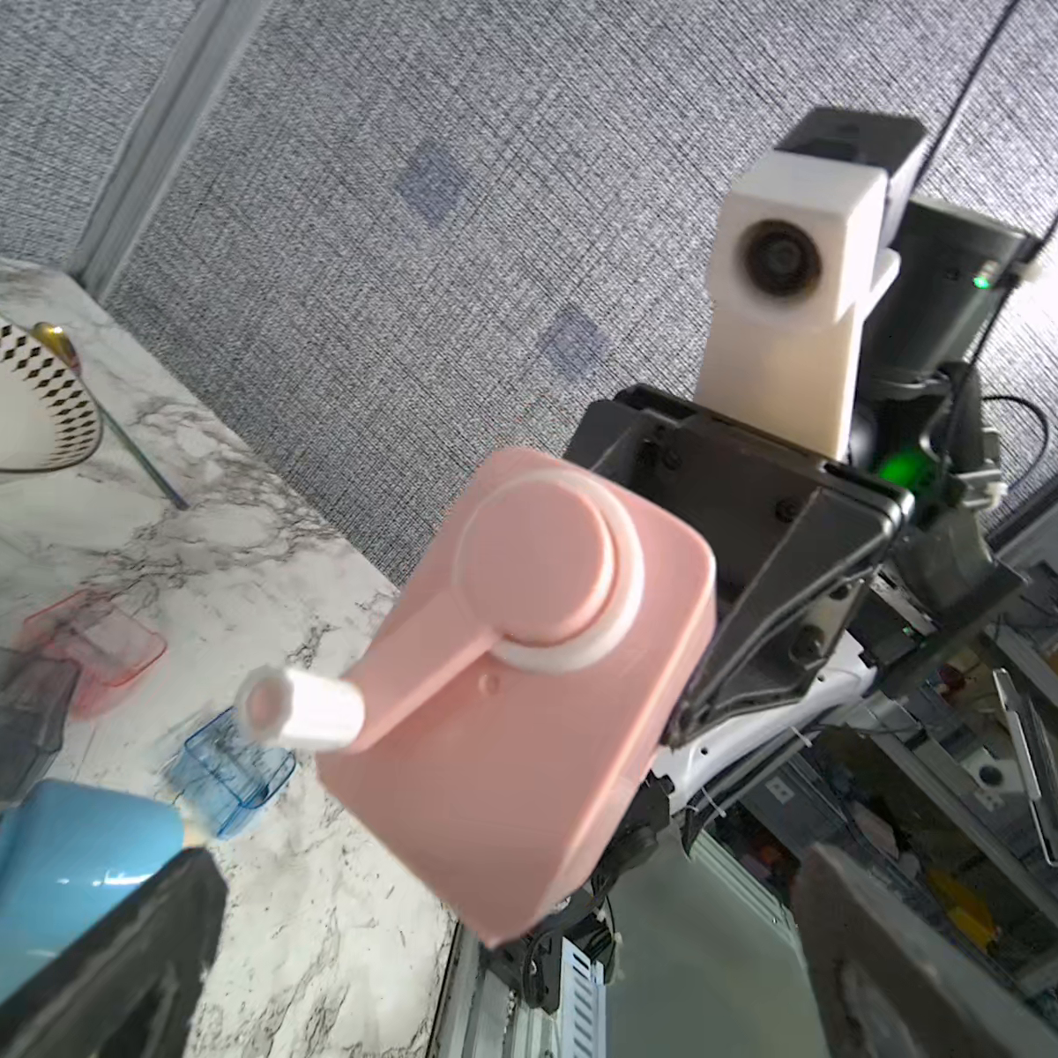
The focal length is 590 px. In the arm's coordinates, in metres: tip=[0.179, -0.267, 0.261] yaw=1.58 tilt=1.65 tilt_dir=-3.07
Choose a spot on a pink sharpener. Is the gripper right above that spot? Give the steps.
Pink sharpener: at (535, 679)
Where the gripper would land: (497, 874)
Error right in the picture ~ -0.011 m (as if seen from straight overhead; perspective puts the point's pixel right of the landing spot)
Error up in the picture ~ 0.016 m
Picture right, in the arm's axes = (cos(yaw), sin(yaw)) = (cos(1.58), sin(1.58)) = (-0.009, 1.000)
Picture up, in the arm's axes = (-sin(yaw), cos(yaw)) = (-1.000, -0.009)
Move = error right * picture right + error up * picture up = -0.011 * (-0.009, 1.000) + 0.016 * (-1.000, -0.009) = (-0.016, -0.011) m
Goal = tip + move = (0.179, -0.267) + (-0.016, -0.011) = (0.163, -0.278) m
Length of the move = sqrt((-0.016)**2 + (-0.011)**2) = 0.019 m
Lined up (within 0.02 m)? 0.019 < 0.02, so yes
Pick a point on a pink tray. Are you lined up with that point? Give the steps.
Pink tray: at (99, 641)
Where the gripper would land: (497, 874)
Error right in the picture ~ -0.119 m
Error up in the picture ~ 0.253 m
Picture right, in the arm's axes = (cos(yaw), sin(yaw)) = (cos(1.58), sin(1.58)) = (-0.009, 1.000)
Picture up, in the arm's axes = (-sin(yaw), cos(yaw)) = (-1.000, -0.009)
Move = error right * picture right + error up * picture up = -0.119 * (-0.009, 1.000) + 0.253 * (-1.000, -0.009) = (-0.252, -0.121) m
Goal = tip + move = (0.179, -0.267) + (-0.252, -0.121) = (-0.073, -0.388) m
Length of the move = sqrt((-0.252)**2 + (-0.121)**2) = 0.280 m
Lined up (within 0.02 m)? 0.280 >= 0.02, so no
